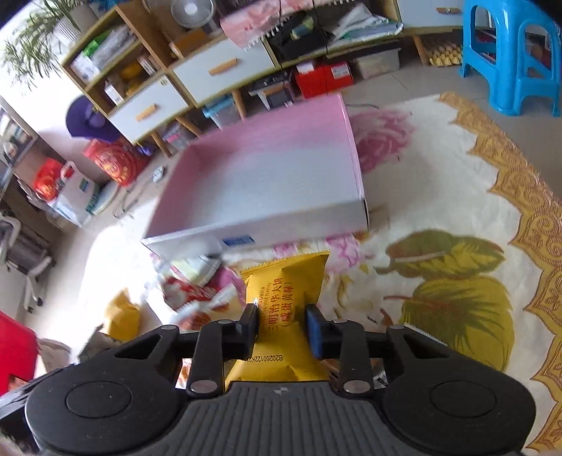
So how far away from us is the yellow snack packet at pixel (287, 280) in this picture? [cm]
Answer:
13.0 cm
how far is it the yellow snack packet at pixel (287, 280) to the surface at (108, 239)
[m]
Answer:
0.474 m
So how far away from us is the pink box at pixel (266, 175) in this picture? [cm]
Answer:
32.6 cm
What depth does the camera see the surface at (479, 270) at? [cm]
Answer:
17.2 cm
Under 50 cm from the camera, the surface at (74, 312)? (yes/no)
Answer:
no
